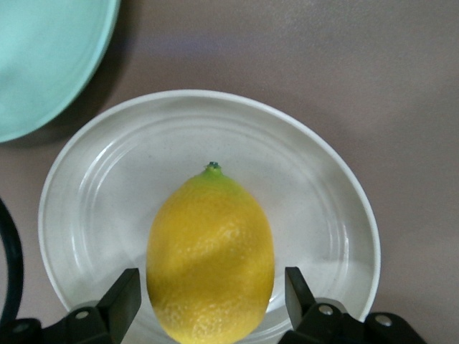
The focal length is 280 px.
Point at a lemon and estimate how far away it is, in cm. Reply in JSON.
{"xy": [211, 250], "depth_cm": 13.1}
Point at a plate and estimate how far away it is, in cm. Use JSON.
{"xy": [110, 178], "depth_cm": 17.9}
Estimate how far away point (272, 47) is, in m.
0.147
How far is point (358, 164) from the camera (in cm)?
16.0
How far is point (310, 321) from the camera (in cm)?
10.0
